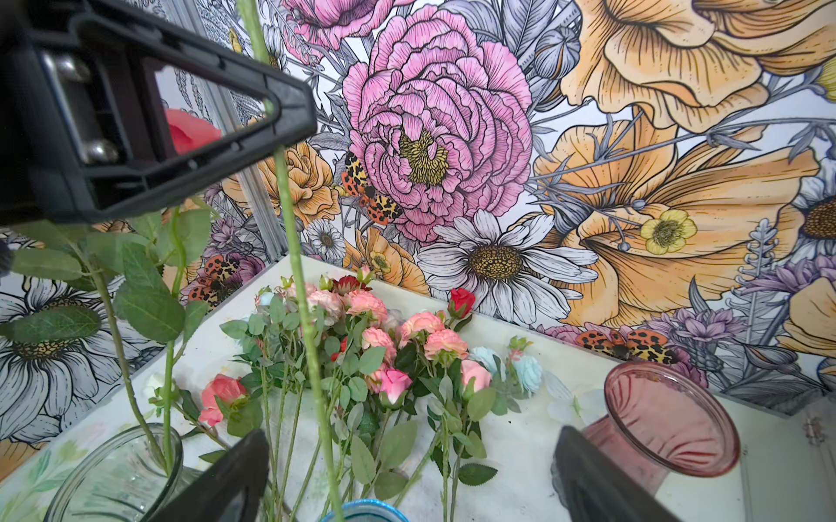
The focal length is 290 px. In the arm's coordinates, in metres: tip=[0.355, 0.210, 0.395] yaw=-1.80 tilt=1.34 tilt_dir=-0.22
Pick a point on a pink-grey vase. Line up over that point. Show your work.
Pink-grey vase: at (675, 441)
Going straight down, the gripper lands: below the picture
Error right in the picture ≈ 0.225 m
Error up in the picture ≈ 0.070 m
Picture right, in the arm's axes = (cos(yaw), sin(yaw)) = (cos(-1.80), sin(-1.80)) = (-0.227, -0.974)
Picture up, in the arm's axes = (-sin(yaw), cos(yaw)) = (0.974, -0.227)
Move = error right * picture right + error up * picture up = 0.225 * (-0.227, -0.974) + 0.070 * (0.974, -0.227) = (0.017, -0.235) m
Goal = tip + move = (0.355, 0.210) + (0.017, -0.235) = (0.372, -0.025) m
Distance to move = sqrt(0.017^2 + (-0.235)^2) = 0.236 m
Already lined up (within 0.02 m)? 0.236 >= 0.02, so no
